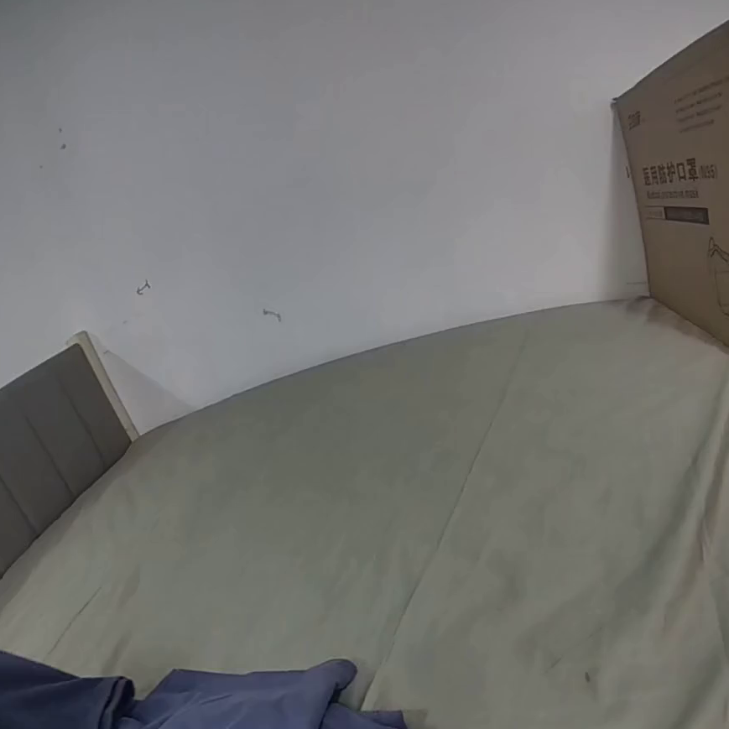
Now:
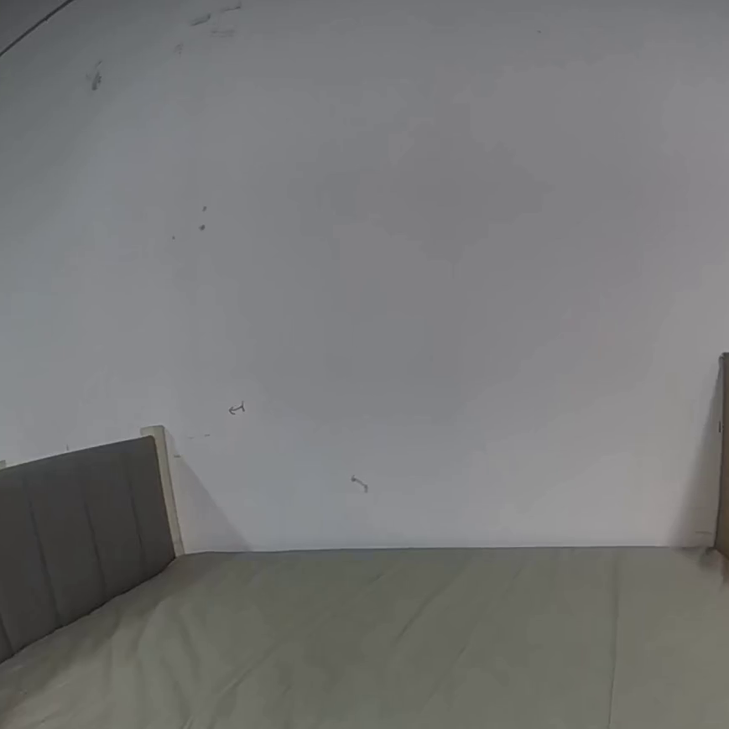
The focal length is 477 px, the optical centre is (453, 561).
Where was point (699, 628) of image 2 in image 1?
[604, 361]
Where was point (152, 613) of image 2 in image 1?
[106, 493]
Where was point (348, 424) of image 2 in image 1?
[245, 264]
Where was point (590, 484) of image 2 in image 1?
[497, 254]
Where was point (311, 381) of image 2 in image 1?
[201, 238]
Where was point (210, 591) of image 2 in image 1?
[155, 455]
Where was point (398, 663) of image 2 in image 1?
[295, 453]
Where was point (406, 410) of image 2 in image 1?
[295, 233]
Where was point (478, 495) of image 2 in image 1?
[387, 292]
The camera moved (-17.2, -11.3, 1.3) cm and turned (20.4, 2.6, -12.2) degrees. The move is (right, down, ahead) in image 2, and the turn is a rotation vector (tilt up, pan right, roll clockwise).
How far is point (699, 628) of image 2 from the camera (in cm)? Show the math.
In image 1: (604, 361)
Lens distortion: too large to triangulate
Estimated depth ~ 71.2 cm
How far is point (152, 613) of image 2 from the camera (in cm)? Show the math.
In image 1: (106, 493)
Lens distortion: too large to triangulate
Estimated depth ~ 84.8 cm
